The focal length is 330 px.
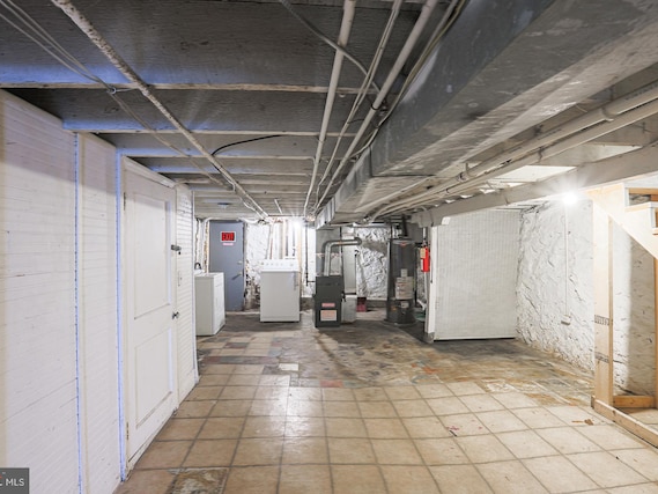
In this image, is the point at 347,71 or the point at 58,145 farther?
the point at 58,145

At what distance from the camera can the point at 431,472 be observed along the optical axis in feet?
6.89

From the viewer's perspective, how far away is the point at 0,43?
41.5 inches

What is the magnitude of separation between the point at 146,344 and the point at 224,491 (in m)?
1.07

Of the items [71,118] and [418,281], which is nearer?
[71,118]

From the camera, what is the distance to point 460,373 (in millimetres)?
3671

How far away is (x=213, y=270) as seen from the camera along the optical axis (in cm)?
696

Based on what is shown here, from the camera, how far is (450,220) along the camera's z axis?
4813 millimetres

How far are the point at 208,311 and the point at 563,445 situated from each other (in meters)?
4.43

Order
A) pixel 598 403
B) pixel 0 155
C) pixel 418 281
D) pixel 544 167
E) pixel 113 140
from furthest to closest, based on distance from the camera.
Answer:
pixel 418 281
pixel 598 403
pixel 544 167
pixel 113 140
pixel 0 155

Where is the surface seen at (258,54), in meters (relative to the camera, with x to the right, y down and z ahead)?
(-0.24, -0.65, 1.13)

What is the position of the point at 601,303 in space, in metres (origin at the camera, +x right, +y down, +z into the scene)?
(2.19, 0.45, 2.75)

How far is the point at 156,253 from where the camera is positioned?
2.50 metres

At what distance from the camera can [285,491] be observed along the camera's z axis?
1.90 meters

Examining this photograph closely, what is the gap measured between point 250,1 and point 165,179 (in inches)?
77.0

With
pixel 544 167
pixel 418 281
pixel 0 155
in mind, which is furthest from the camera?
pixel 418 281

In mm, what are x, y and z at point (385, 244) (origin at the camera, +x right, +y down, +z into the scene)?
(1219, -52, 7267)

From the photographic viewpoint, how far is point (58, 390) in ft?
4.75

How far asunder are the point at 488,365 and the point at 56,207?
4.23 m

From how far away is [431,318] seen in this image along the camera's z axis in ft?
15.8

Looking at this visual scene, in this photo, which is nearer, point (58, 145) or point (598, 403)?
point (58, 145)

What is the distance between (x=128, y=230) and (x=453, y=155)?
1.93 meters

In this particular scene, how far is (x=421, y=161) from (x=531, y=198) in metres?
1.88
